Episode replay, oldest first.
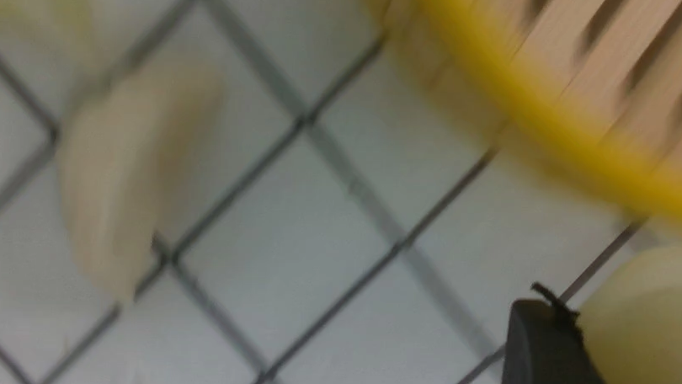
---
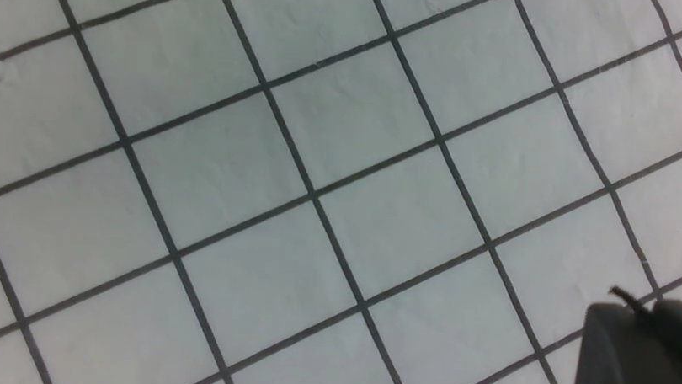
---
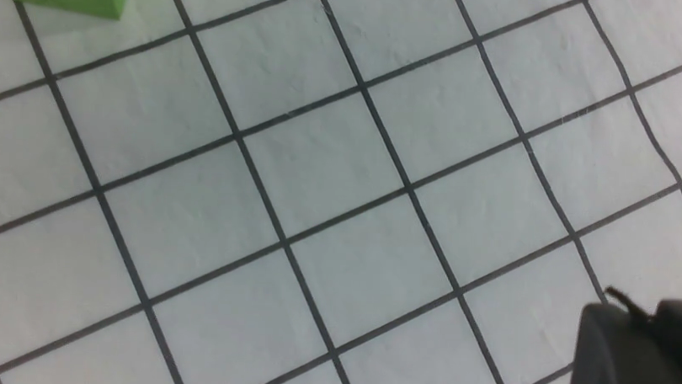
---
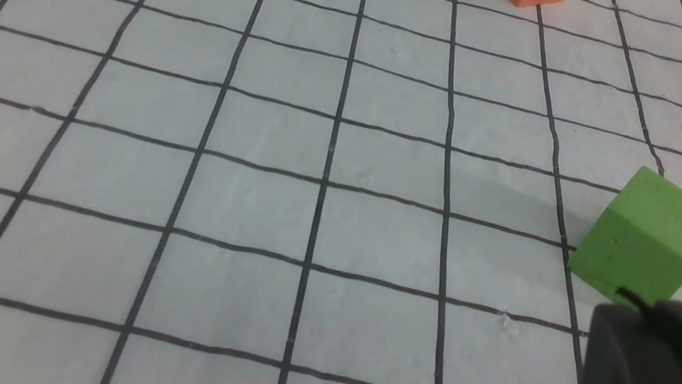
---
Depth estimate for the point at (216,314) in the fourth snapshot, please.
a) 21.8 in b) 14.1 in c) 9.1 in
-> c
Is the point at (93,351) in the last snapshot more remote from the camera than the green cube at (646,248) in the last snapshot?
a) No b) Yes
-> a
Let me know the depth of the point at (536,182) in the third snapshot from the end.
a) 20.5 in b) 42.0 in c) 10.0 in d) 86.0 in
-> c
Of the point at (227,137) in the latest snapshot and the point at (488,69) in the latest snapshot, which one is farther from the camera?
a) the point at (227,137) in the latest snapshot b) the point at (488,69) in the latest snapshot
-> b
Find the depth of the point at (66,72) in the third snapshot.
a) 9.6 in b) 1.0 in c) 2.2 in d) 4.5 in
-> a
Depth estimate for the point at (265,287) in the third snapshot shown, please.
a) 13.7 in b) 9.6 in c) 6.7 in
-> b
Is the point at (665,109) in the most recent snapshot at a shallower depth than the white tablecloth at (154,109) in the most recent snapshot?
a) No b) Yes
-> a
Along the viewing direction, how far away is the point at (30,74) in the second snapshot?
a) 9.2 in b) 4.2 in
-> a
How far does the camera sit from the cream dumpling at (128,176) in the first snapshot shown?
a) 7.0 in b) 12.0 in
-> a
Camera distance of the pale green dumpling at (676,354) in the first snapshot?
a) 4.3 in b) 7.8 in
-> a
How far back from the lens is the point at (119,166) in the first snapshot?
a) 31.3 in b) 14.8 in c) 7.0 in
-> c
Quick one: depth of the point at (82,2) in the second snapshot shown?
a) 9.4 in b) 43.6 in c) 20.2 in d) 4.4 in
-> a
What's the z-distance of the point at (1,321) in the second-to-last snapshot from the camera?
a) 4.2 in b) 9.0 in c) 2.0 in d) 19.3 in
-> b
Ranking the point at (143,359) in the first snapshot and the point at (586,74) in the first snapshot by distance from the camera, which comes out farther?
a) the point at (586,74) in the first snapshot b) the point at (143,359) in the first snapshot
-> b
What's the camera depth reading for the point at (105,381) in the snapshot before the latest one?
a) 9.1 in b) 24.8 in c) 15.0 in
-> a
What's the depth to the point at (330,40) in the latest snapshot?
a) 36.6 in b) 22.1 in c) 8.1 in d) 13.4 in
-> d
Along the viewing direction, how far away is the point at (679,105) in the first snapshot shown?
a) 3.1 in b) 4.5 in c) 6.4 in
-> c
